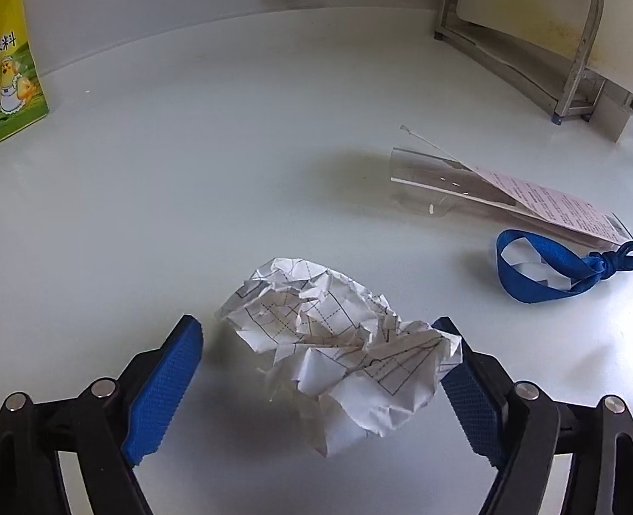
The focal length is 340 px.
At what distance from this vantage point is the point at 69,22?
21.3 cm

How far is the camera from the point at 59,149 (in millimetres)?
217

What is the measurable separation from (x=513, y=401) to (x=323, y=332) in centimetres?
5.7

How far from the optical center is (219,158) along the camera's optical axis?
0.668 ft

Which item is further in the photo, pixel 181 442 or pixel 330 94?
pixel 330 94

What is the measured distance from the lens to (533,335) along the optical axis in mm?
137

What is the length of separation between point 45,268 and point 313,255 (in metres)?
0.157

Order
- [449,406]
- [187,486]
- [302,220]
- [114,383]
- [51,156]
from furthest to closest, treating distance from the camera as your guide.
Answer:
[51,156]
[302,220]
[449,406]
[187,486]
[114,383]

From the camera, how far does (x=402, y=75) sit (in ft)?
0.934

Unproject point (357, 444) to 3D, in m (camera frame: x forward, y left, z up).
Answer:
(0.113, -0.015, -0.070)

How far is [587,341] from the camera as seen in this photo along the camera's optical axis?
13.2 cm

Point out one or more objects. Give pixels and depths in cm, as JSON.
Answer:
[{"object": "crumpled white paper ball", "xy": [339, 347], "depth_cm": 9.3}, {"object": "white counter", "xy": [206, 170], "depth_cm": 19.7}, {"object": "pink label", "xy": [555, 208], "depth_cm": 16.5}]

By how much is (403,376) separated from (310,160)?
0.503 feet

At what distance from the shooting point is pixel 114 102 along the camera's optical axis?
10.14 inches

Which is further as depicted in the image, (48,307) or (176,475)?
(48,307)

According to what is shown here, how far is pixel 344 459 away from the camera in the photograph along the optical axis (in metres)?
0.110

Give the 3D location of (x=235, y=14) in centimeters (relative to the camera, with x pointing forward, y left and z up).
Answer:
(28.8, 8.8, 25.7)

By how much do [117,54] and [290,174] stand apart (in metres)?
0.260
